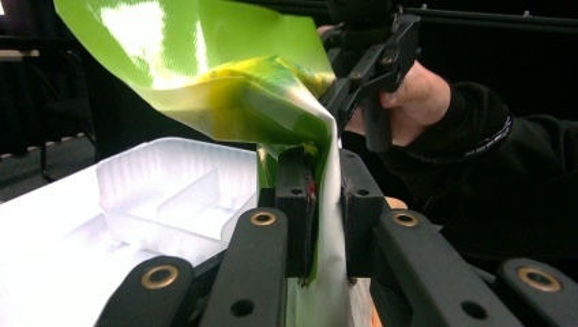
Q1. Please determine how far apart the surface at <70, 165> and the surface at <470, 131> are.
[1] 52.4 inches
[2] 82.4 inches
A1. 2

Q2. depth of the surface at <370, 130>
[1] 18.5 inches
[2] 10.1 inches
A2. 2

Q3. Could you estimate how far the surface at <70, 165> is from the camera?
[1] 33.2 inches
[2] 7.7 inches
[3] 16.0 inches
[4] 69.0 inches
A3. 4

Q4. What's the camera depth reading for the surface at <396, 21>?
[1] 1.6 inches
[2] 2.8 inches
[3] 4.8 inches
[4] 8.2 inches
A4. 4

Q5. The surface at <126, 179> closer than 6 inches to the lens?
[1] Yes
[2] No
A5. 2

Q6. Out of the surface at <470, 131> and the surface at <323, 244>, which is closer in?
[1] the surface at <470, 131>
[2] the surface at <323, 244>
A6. 2

